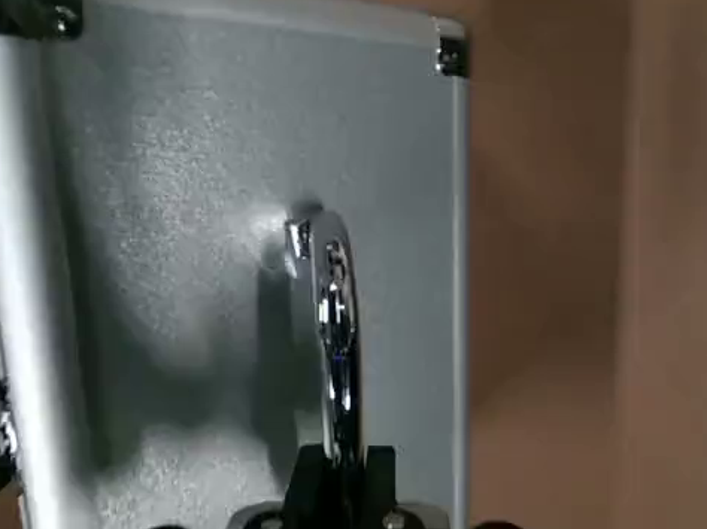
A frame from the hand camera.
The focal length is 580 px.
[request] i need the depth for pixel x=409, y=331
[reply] 0.188 metres, roughly.
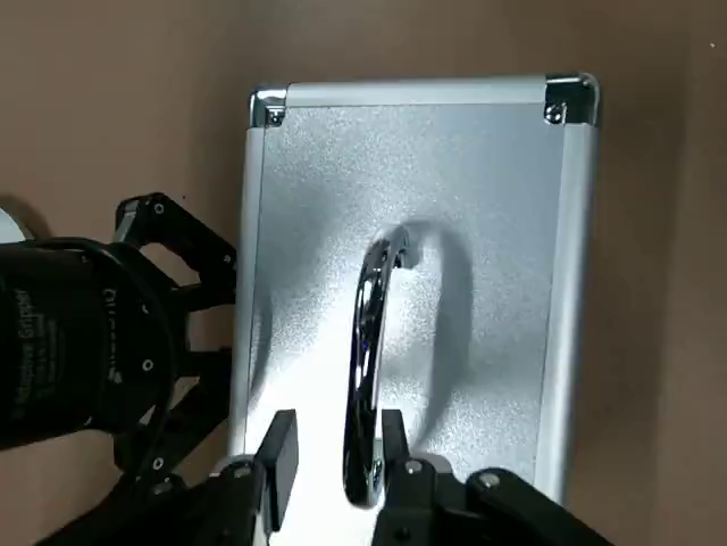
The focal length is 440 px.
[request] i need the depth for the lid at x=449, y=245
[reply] 0.183 metres, roughly.
